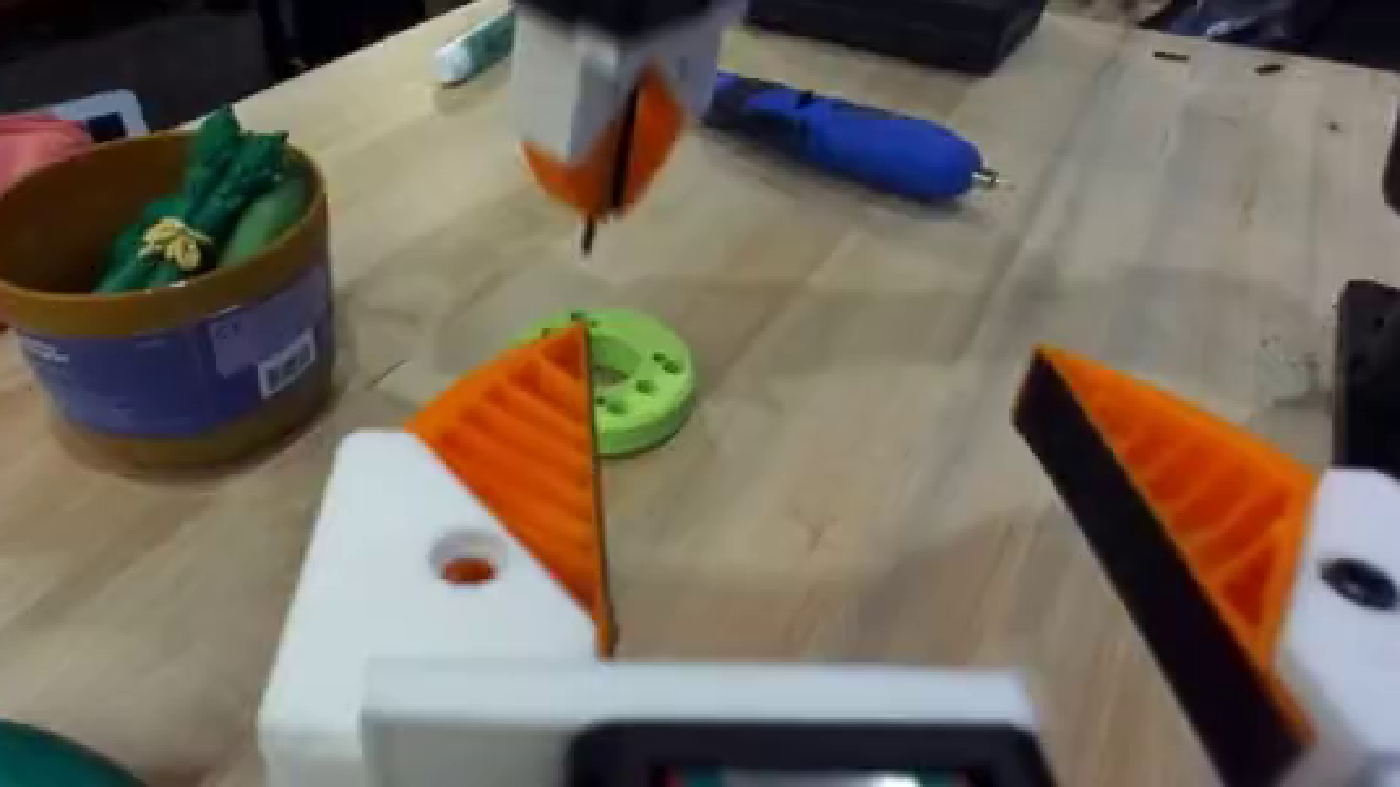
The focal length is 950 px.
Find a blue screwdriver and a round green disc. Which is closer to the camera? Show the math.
Blue screwdriver: at (885, 149), depth ≈ 57.7 cm
Round green disc: at (640, 355), depth ≈ 43.2 cm
Comparison: 43.2 < 57.7
Closer: round green disc
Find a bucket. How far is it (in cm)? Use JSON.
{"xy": [183, 368], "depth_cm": 36.0}
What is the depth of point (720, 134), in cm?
66.9
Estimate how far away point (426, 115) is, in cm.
69.7
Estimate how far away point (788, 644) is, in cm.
33.4
